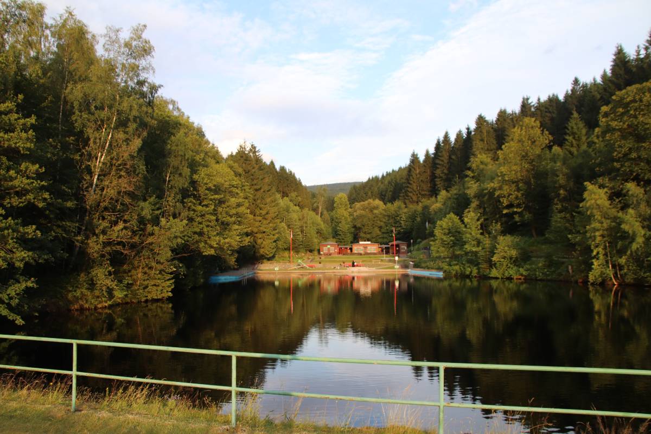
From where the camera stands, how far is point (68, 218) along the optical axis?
2462cm

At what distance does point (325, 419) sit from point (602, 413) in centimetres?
567

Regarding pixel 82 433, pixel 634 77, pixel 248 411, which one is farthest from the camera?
pixel 634 77

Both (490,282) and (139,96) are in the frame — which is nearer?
(139,96)

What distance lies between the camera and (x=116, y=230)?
25391 mm

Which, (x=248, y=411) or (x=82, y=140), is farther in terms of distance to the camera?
(x=82, y=140)

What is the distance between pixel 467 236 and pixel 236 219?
90.8 ft

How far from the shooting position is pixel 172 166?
109ft

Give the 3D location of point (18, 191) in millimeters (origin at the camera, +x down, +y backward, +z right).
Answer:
(-1079, -18906, -12842)

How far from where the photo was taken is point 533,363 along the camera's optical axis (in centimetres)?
1526

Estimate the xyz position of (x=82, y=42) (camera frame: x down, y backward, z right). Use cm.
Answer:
(-990, -2562, -1377)

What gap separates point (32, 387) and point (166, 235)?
1942 centimetres

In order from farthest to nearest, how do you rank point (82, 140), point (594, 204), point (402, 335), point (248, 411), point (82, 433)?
point (594, 204) → point (82, 140) → point (402, 335) → point (248, 411) → point (82, 433)

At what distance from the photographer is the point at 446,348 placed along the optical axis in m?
18.1

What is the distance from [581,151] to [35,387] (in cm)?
5433

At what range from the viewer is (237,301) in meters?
33.2

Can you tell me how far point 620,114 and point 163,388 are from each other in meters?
42.4

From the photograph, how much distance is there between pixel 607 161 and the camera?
41.9 m

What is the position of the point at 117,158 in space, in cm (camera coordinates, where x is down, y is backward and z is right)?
(-333, -2581, -1189)

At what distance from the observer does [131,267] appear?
97.9 ft

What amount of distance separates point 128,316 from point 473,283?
111ft

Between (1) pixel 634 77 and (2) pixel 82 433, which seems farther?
(1) pixel 634 77

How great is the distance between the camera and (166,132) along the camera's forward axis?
34219 mm
